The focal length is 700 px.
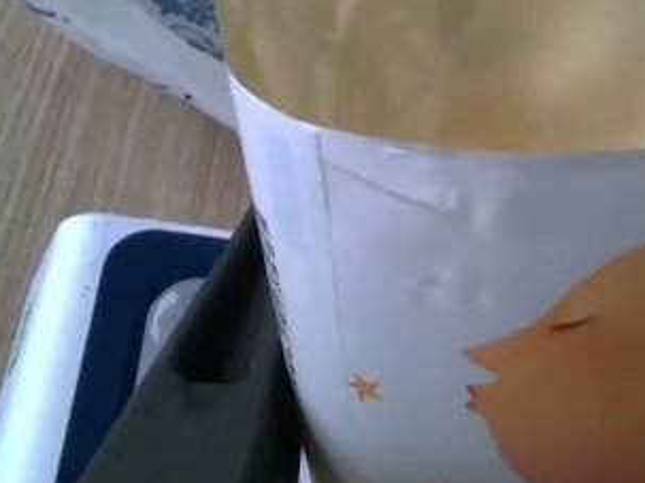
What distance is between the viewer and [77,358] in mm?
160

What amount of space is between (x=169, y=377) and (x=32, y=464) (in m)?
0.081

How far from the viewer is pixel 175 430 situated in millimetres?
77

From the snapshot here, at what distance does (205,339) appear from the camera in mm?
87

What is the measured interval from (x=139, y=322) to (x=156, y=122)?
11.5cm

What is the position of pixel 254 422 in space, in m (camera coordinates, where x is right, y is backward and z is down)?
(-0.007, -0.076, 0.019)

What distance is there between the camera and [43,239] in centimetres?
22.9

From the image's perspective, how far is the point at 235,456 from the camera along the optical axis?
0.072 m

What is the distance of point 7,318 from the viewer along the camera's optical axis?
0.215 meters

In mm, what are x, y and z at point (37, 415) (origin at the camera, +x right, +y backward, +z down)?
(-57, -153, 35)

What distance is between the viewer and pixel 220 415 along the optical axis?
77 mm

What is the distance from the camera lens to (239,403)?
7.8 centimetres

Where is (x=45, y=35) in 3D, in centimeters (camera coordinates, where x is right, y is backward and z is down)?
(-9.8, -26.2, -7.5)

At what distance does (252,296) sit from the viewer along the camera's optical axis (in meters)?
0.092
